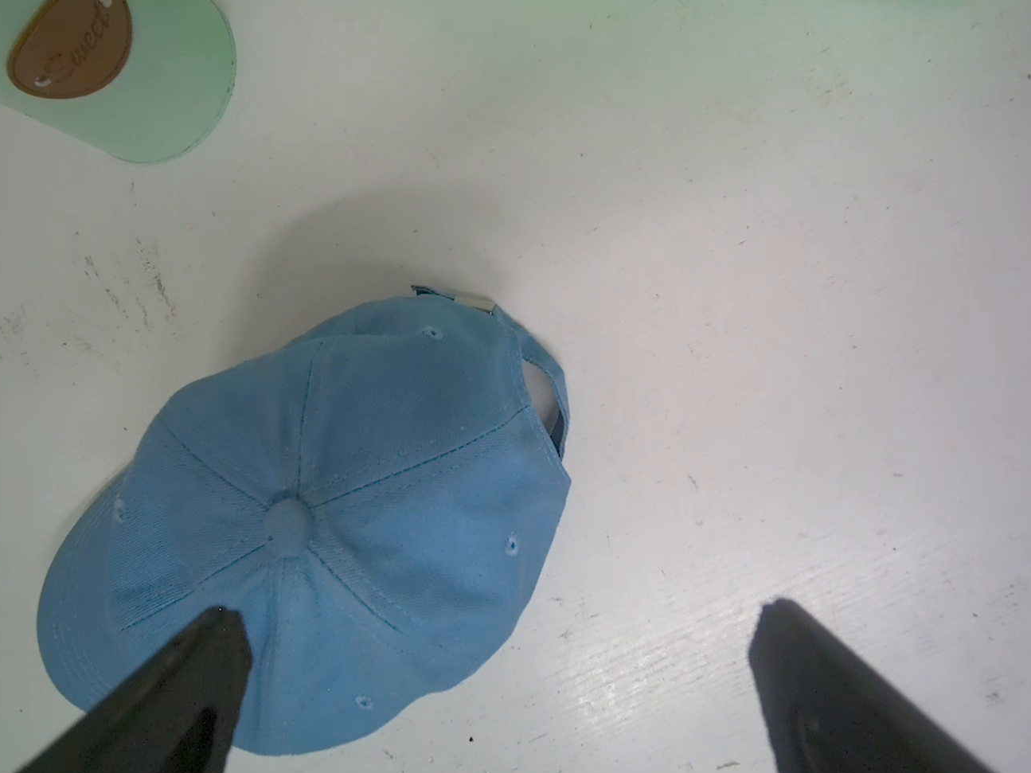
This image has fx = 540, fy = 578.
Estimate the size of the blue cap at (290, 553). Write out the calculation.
Actual span ≈ 28.7 cm
Edge pixels: (44, 668), (569, 424)
Span in pixels = √((569 - 44)² + (668 - 424)²) = 579 px
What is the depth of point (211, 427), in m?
0.181
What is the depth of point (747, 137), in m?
0.272
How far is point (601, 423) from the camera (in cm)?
27.4
